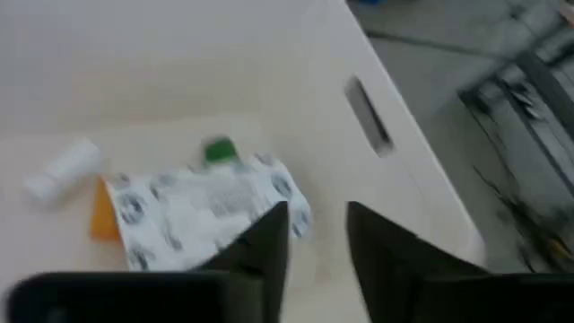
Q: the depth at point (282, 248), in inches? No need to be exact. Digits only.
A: 3
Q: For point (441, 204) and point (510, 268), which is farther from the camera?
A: point (510, 268)
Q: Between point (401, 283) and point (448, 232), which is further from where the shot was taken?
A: point (448, 232)
